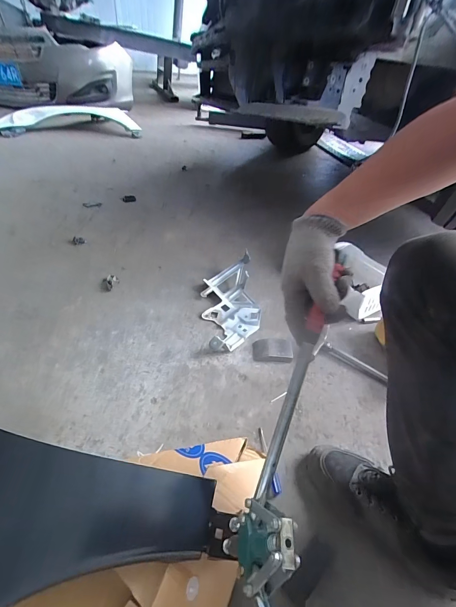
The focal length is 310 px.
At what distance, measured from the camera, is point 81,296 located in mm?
874

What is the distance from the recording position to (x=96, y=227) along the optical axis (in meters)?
1.176

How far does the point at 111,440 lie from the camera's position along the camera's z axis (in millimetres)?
577

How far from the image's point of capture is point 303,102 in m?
0.982

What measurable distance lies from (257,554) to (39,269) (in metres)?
0.912

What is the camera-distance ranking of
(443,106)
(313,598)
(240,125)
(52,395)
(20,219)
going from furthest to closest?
(240,125)
(20,219)
(52,395)
(313,598)
(443,106)

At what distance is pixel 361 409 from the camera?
0.673 metres

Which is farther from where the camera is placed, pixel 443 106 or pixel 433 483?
pixel 433 483

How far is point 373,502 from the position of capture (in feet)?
1.543

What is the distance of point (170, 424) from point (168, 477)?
0.650ft

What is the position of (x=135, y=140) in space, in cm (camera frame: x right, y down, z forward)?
(-66.3, -116.9, 220.0)

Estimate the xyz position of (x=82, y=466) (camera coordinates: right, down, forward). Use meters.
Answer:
(-0.186, 0.209, 0.394)

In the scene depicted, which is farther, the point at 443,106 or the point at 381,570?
the point at 381,570

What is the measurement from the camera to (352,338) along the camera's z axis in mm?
812

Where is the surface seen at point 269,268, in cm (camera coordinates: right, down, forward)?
(14.0, -12.0, 104.2)

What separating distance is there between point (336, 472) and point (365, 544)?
100mm

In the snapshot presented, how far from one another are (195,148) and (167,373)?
184.8cm

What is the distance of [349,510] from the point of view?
476mm

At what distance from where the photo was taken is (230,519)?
42.5 cm

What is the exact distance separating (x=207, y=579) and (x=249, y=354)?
1.437 feet

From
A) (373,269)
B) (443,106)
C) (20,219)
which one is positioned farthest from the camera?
(20,219)

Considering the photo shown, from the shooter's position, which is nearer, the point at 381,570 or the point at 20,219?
the point at 381,570

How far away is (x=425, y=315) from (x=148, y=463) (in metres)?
0.447
